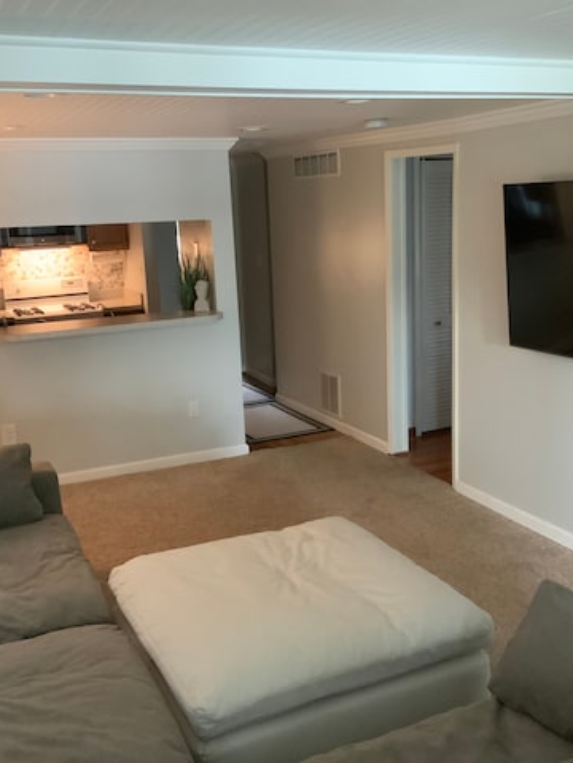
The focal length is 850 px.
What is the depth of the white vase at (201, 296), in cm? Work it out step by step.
Endpoints: (202, 279), (201, 312)
Actual span ≈ 22.3 cm
Apparent span = √((202 − 201)² + (312 − 279)²) = 33 px
Distance from the camera = focal length × actual span / apparent span = 850 × 22.3 / 33 = 574.4 cm
